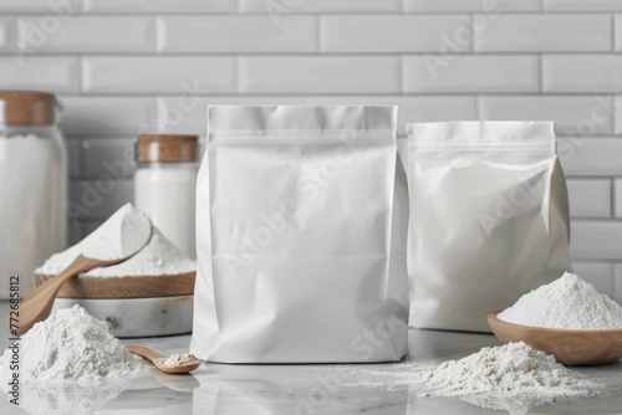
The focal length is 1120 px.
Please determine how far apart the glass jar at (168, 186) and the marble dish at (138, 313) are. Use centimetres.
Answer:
about 31.0 centimeters
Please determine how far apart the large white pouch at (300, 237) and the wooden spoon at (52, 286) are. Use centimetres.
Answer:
about 28.0 centimeters
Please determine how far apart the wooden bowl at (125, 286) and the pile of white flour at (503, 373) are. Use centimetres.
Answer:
about 40.5 centimeters
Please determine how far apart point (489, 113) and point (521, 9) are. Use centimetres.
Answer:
about 14.5 centimeters
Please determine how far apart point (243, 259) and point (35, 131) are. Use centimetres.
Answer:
about 49.2 centimeters
